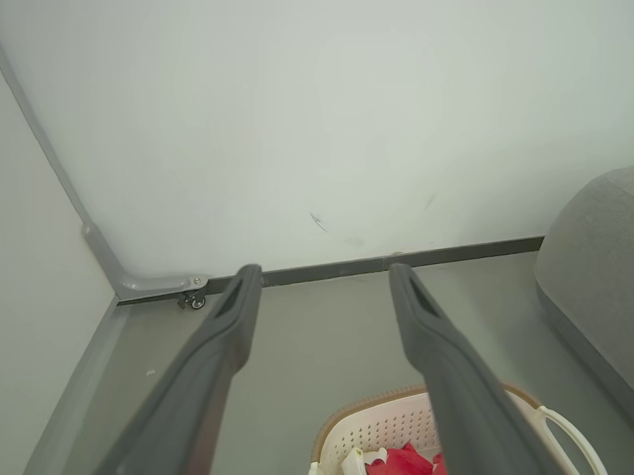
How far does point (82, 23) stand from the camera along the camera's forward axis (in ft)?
1.818

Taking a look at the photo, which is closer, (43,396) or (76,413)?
(43,396)

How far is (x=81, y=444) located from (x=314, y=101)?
76.2 cm

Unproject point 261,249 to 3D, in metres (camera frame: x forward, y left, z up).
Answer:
(0.815, 0.139, -0.031)

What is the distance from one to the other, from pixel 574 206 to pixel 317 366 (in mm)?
562

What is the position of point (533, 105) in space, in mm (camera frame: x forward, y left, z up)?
(667, -463, 284)

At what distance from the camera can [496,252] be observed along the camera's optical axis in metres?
0.877

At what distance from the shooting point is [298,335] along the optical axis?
0.721 m

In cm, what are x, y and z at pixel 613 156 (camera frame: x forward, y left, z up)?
(74.1, -72.8, 20.2)

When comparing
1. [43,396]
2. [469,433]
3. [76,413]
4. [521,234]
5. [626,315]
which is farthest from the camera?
[521,234]

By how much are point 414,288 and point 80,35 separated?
73.8 centimetres

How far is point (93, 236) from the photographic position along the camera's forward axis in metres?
0.711

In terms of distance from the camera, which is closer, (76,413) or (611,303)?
(611,303)

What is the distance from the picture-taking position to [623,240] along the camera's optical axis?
0.435m

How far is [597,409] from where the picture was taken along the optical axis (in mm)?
512

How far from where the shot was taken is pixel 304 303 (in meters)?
0.804

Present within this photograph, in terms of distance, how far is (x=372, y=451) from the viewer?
44.9 centimetres

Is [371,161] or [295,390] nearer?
[295,390]

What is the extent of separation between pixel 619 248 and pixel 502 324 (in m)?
0.312

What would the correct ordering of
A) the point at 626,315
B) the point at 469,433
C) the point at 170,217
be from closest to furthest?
the point at 469,433
the point at 626,315
the point at 170,217

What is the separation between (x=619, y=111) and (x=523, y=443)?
96.1 cm

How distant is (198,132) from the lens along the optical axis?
0.660 meters

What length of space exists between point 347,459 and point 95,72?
76.8 centimetres
